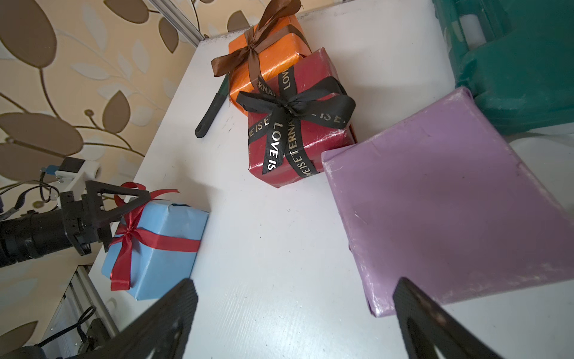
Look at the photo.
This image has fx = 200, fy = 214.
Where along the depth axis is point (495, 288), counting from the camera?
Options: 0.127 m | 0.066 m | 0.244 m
0.127 m
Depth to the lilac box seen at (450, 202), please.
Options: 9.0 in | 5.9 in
5.9 in
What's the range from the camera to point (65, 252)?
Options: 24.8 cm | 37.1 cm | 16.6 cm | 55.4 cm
55.4 cm
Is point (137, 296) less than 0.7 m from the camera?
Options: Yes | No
Yes
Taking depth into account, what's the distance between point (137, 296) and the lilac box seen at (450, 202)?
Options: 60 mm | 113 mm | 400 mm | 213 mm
400 mm
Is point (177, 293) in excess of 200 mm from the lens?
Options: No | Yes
No
